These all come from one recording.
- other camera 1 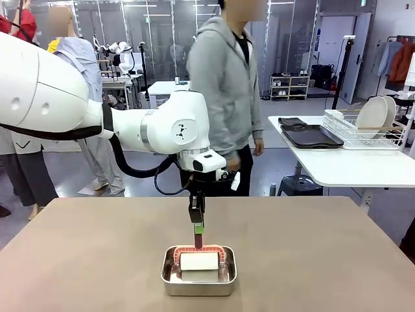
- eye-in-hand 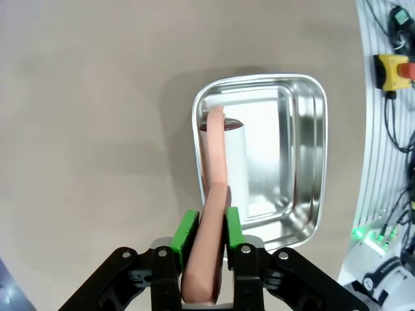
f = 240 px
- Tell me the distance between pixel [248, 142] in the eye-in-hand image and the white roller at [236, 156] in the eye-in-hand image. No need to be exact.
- 5cm
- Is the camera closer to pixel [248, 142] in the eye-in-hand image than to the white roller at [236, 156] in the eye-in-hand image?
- No
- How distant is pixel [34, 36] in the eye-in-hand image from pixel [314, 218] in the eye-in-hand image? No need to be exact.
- 38cm
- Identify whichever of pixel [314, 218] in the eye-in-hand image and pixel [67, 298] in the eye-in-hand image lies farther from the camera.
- Pixel [67, 298] in the eye-in-hand image
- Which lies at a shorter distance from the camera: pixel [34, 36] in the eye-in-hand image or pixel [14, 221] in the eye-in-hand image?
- Pixel [34, 36] in the eye-in-hand image
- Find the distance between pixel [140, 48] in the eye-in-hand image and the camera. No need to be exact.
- 21cm
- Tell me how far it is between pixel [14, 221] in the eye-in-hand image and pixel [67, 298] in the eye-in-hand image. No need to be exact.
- 16cm
